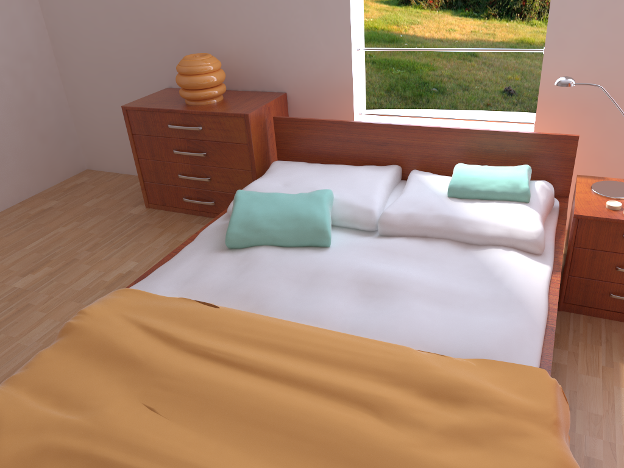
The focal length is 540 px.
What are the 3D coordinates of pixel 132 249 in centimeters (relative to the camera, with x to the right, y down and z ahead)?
(-93, 8, 281)

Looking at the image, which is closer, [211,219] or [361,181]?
[361,181]

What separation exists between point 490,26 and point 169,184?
2878mm

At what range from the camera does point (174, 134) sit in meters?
2.90

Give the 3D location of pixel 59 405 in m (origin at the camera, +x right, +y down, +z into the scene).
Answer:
(-0.66, 0.45, 1.42)

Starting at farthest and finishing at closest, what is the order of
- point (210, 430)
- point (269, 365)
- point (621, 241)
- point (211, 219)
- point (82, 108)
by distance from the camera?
point (82, 108) → point (211, 219) → point (621, 241) → point (269, 365) → point (210, 430)

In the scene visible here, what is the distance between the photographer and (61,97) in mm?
3649

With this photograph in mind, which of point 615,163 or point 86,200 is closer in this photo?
point 615,163

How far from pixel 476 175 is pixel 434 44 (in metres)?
2.69

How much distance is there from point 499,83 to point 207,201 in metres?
2.78

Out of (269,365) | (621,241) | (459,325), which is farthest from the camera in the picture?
(621,241)

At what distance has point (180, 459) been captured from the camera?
1.22m

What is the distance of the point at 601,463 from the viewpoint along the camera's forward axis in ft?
4.96

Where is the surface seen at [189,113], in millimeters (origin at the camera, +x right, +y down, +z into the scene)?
(-634, -621, 2790)

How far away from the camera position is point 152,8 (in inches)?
121

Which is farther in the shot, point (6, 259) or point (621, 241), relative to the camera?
point (6, 259)

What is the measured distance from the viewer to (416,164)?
257cm

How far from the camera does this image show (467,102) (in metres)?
4.62

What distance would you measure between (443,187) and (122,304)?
135 centimetres

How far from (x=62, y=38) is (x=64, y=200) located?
1.04 meters

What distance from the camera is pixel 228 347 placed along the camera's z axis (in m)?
1.54

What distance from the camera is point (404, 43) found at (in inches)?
179

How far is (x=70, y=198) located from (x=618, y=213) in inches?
121
